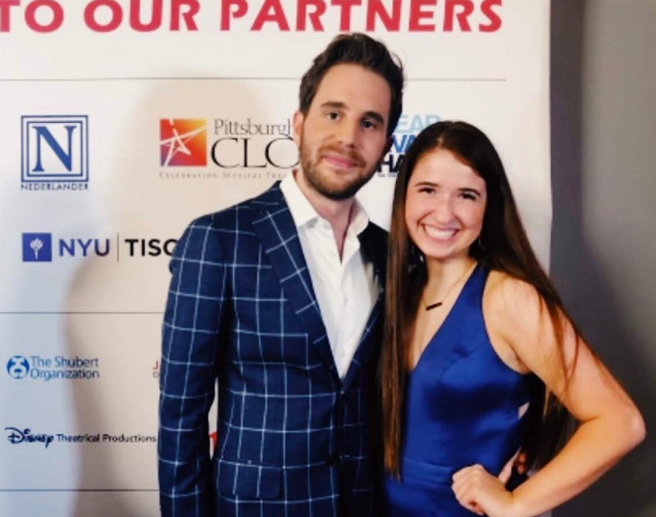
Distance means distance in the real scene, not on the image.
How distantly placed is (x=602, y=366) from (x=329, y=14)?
1130mm

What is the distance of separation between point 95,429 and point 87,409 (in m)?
0.06

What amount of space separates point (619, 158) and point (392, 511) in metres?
1.23

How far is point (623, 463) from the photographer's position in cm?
211

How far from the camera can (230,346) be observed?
4.60 feet

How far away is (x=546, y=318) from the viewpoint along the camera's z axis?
1.32 metres

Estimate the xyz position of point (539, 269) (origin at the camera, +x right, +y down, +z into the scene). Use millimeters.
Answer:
(418, 21, 1392)

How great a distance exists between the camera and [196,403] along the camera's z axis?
1385 millimetres

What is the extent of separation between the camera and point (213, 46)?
188 cm

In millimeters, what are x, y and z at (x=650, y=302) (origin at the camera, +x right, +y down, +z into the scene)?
(954, 129, 2088)

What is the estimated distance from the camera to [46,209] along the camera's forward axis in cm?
191

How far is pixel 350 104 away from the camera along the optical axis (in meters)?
1.52

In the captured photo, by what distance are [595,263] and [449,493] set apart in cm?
99

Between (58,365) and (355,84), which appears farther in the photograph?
(58,365)

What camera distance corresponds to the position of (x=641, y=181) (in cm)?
206

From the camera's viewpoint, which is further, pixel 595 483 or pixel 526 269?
pixel 595 483

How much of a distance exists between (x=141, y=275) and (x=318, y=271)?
0.67 metres

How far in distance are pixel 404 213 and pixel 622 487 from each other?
1.26m

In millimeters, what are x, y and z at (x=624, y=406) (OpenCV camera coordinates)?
(545, 272, 1299)

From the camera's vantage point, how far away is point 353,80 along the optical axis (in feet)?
5.11

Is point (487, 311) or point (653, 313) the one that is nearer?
point (487, 311)
